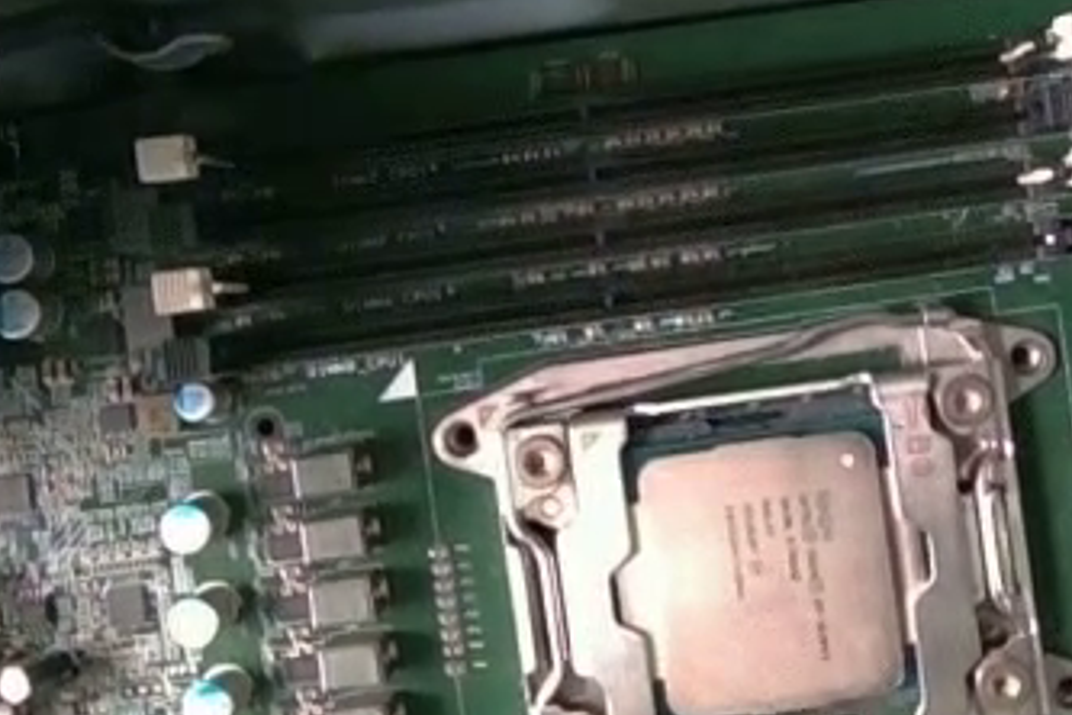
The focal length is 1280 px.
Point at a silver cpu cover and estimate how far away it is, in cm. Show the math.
Position in the image: (771, 523)
Edge pixels: (517, 602), (1021, 530)
Size in pixels = √((1021 − 517)² + (602 − 530)²) = 509 px
Physical size ≈ 8.2 cm
Depth = focal length × physical size ÷ size in pixels = 1280 × 8.2 ÷ 509 = 20.6 cm
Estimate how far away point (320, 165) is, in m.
0.21
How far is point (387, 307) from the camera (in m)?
0.21
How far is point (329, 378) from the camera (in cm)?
21.1
